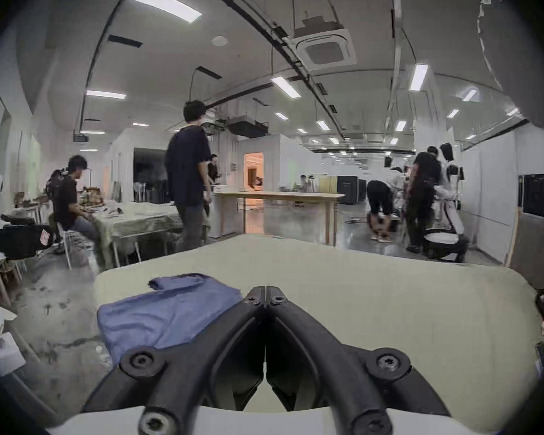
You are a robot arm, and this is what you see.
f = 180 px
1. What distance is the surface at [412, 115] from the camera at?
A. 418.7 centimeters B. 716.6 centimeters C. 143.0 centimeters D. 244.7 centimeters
A
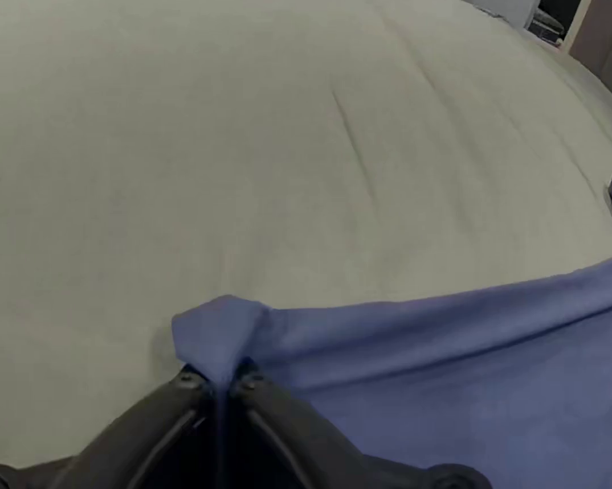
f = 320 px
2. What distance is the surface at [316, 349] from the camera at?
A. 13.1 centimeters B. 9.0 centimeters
A
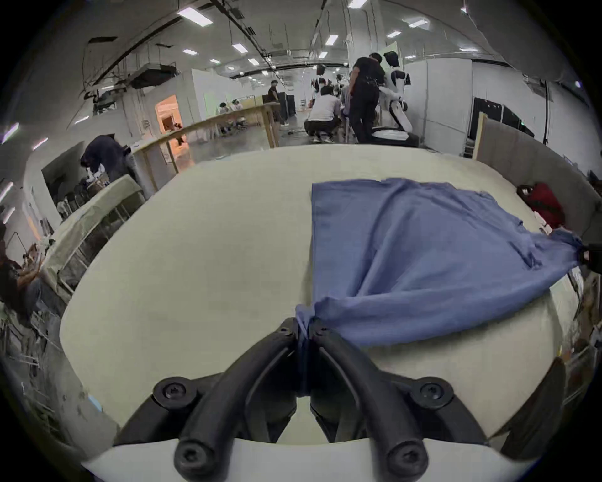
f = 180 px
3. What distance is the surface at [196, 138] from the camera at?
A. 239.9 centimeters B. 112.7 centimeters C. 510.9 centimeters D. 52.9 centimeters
C
